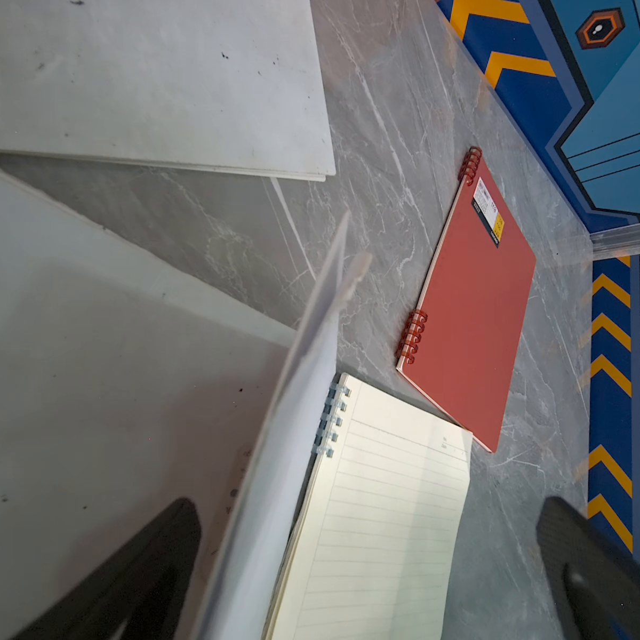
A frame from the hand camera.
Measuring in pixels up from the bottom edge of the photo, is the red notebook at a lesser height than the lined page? No
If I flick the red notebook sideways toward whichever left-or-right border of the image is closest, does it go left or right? Right
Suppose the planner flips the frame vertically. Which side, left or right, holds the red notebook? Right
